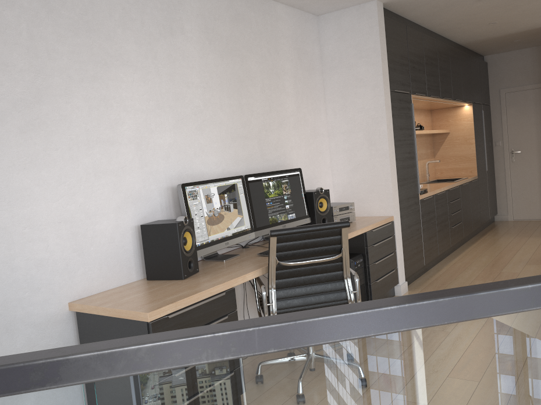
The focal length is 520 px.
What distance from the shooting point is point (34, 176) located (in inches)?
98.4

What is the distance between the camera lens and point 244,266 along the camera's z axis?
3120mm

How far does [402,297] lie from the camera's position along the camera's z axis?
95cm

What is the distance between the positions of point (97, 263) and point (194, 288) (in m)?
0.57

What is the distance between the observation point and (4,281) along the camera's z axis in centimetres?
236

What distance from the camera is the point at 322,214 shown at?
4.34m

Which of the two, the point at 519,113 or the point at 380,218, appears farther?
the point at 519,113

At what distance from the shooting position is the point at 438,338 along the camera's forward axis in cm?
95

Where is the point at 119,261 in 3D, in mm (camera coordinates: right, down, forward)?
(-854, 336, 2908)

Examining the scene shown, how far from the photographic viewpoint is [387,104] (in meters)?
4.73

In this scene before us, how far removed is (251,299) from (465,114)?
5067 millimetres

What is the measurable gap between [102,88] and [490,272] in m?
4.28

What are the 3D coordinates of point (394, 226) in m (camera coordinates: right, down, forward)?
(1.14, 0.22, 4.77)

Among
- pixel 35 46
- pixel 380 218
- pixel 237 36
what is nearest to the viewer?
pixel 35 46

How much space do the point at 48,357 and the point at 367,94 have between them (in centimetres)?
432

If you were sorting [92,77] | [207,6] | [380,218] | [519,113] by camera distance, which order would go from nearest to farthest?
[92,77] → [207,6] → [380,218] → [519,113]

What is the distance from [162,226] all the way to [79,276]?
0.51 m

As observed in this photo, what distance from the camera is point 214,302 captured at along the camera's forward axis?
2669mm

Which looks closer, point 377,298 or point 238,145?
point 238,145

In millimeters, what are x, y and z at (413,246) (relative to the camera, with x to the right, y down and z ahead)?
(1421, 434, 5165)

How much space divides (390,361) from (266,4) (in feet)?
12.5

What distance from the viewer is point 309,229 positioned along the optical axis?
2.84 meters

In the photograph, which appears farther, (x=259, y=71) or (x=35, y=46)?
(x=259, y=71)
